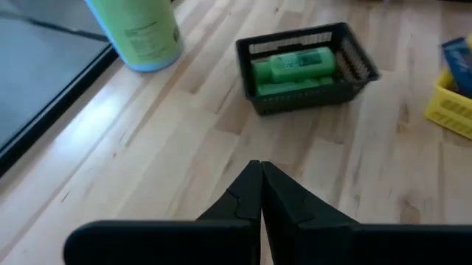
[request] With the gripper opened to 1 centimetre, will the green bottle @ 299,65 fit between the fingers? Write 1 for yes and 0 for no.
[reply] 0
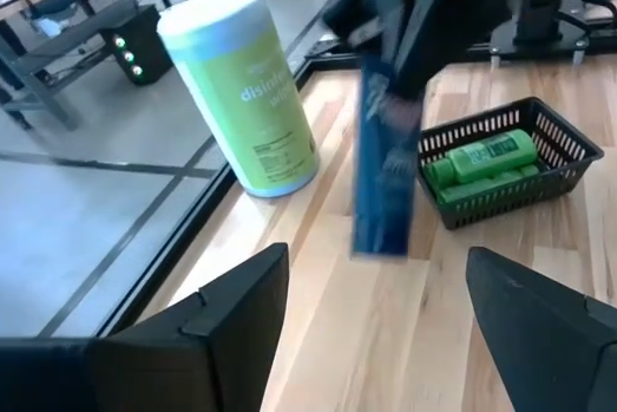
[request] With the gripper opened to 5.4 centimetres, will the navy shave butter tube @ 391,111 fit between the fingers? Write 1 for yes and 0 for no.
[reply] 1
